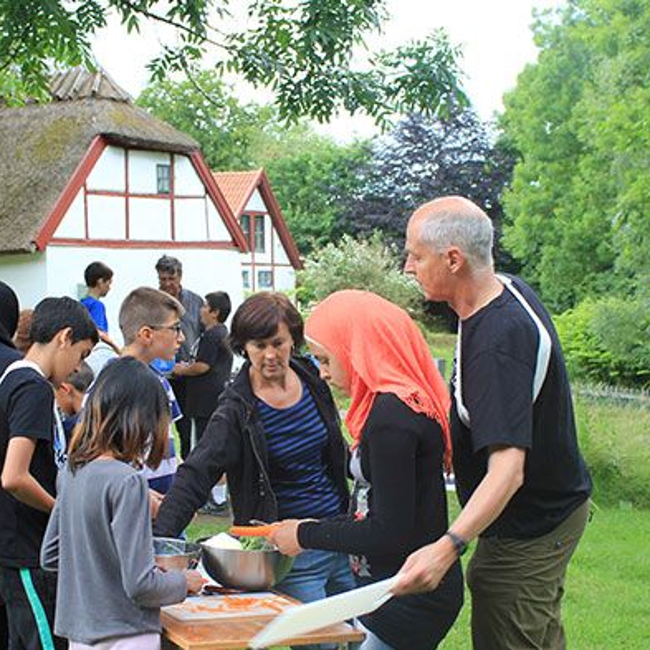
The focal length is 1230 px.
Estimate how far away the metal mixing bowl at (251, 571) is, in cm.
393.0
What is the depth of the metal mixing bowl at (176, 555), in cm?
392.2
